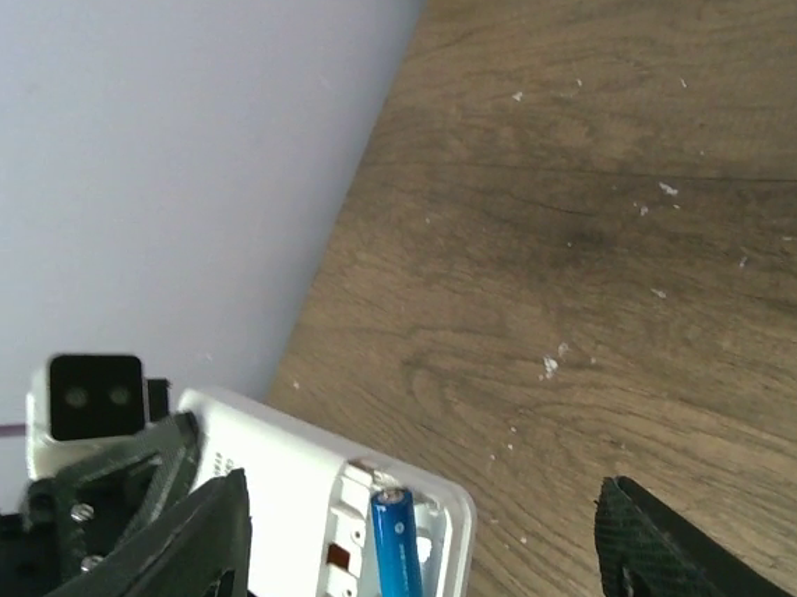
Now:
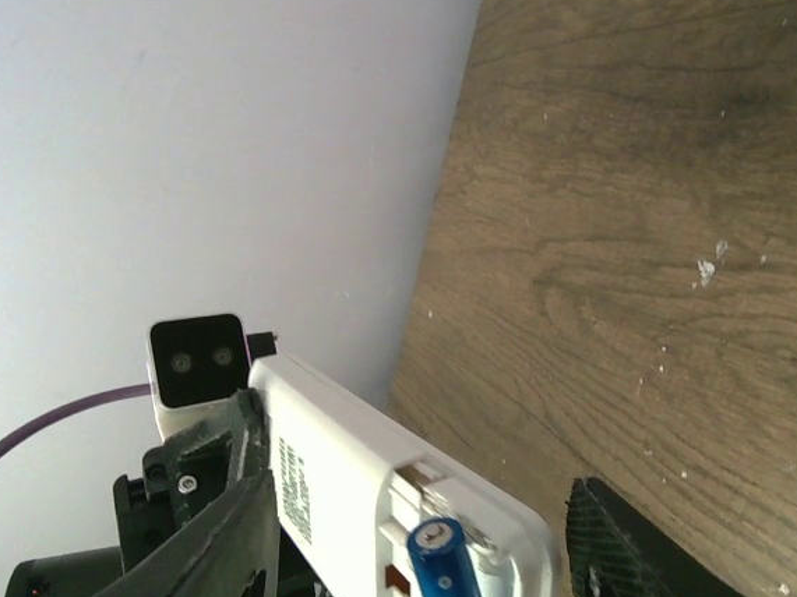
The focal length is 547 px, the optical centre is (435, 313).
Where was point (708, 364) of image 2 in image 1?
[548, 444]
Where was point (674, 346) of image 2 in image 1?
[522, 428]
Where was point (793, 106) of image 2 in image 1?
[618, 248]
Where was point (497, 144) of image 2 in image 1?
[381, 236]
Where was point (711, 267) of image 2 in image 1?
[554, 363]
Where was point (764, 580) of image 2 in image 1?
out of view
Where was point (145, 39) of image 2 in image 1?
[41, 73]
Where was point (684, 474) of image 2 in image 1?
[524, 540]
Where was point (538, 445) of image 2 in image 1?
hidden
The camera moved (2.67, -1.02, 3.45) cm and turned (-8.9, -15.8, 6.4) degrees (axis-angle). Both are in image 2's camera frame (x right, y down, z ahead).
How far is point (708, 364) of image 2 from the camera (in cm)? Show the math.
Same point in image 1: (548, 444)
Lens distortion: small
With the camera's turn undone = (548, 444) rotated by (8.9, 15.8, -6.4) degrees = (725, 342)
Disparity in y = 342 - 364 = -22 px
Pixels from centre = 342 - 313 = 29 px
Depth = (focal length * move down - pixels from centre * move ahead) / disparity = (547 * (-1.02) - 29 * 3.45) / (-22) = (-557.94 - 100.05) / (-22) = -657.99 / (-22) = 29.9 cm
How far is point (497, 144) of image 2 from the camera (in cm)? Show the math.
Same point in image 1: (381, 236)
Lens distortion: small
With the camera's turn undone = (381, 236) rotated by (8.9, 15.8, -6.4) degrees = (520, 143)
Disparity in x = 520 - 497 = 23 px
Pixels from centre = 520 - 435 = 85 px
Depth = (focal length * move right - pixels from centre * move ahead) / disparity = (547 * 2.67 - 85 * 3.45) / 23 = (1460.49 - 293.25) / 23 = 1167.24 / 23 = 50.7 cm
